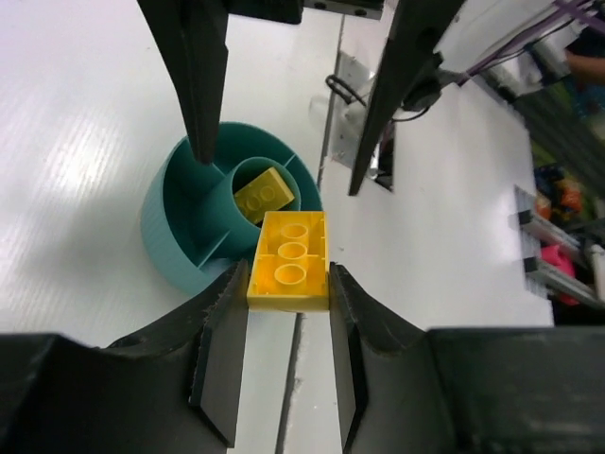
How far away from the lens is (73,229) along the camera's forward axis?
30.7cm

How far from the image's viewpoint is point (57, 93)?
32.8 centimetres

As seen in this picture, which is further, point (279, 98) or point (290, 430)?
point (279, 98)

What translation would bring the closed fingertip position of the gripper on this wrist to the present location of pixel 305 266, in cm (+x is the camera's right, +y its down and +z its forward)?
(0.7, -0.2, 0.7)

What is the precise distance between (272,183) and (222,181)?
40mm

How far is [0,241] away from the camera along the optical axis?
0.277 metres

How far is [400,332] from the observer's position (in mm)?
79

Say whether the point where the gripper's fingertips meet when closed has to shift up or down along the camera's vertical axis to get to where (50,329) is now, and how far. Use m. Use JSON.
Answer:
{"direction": "down", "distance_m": 0.060}

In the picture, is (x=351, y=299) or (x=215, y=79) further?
(x=215, y=79)

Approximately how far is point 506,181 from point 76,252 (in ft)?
2.675

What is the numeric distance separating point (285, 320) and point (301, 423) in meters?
0.104

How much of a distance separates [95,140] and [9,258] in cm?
12.3

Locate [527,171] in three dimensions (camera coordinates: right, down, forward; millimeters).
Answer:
(537, -135, 889)

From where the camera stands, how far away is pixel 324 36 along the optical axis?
580 mm

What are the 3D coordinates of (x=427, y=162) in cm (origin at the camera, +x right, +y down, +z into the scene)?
(21.2, -11.3, 64.4)

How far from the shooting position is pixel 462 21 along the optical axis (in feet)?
1.229

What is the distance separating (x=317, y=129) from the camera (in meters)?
0.510

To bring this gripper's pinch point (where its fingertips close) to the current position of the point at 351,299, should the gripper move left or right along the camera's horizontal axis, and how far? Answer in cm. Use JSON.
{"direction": "right", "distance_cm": 1.9}

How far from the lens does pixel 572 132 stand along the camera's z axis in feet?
10.998

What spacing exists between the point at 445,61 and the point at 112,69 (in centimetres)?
34.9

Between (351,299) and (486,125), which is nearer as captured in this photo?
(351,299)

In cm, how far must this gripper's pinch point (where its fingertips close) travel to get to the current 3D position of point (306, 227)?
3.5

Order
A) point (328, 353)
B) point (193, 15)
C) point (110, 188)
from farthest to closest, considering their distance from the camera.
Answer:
point (328, 353)
point (110, 188)
point (193, 15)

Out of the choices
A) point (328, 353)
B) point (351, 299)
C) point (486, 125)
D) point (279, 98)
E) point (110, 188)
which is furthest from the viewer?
point (486, 125)

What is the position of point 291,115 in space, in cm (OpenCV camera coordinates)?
(-1.9, -14.7, 48.9)

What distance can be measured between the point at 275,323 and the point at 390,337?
0.330m

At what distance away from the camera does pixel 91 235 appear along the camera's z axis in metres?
0.313
